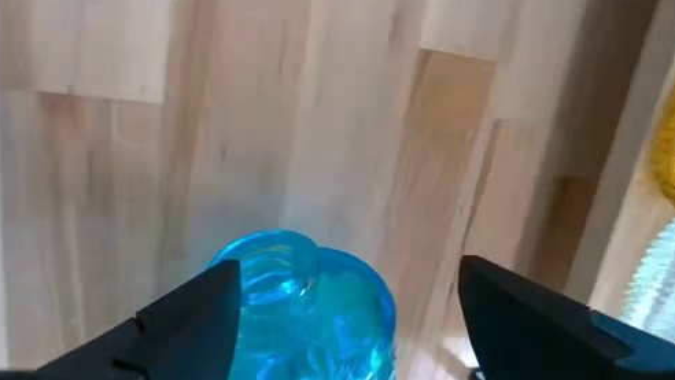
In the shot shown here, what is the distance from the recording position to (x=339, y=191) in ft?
0.556

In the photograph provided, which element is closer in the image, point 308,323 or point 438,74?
point 308,323

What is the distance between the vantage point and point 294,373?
0.383 feet

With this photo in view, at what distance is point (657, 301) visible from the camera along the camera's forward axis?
19.5cm

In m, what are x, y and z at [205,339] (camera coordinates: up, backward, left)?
(-0.026, -0.076, 0.023)

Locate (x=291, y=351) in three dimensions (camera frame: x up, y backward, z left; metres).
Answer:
(-0.044, -0.118, 0.013)

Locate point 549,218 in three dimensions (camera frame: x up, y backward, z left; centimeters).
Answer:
(-1.4, -22.5, -10.3)

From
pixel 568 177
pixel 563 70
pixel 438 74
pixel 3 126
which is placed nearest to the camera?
pixel 3 126

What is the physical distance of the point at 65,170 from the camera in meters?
0.127

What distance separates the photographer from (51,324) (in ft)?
0.449

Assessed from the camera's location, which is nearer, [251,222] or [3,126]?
[3,126]

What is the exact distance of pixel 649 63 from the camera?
0.549 feet

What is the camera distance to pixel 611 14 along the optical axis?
0.203 m

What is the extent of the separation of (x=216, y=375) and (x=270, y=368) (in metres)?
0.035

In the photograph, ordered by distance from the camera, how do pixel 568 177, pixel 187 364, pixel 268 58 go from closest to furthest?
1. pixel 187 364
2. pixel 268 58
3. pixel 568 177

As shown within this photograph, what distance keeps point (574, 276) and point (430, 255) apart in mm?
59

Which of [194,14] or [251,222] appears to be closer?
[194,14]

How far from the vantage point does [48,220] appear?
12.9 centimetres

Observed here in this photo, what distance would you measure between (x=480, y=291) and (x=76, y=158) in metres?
0.116

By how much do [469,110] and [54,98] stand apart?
148mm

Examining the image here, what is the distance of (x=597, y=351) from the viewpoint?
0.208ft

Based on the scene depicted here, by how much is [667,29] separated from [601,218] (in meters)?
0.070

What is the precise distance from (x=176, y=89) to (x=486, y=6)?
12.0 cm
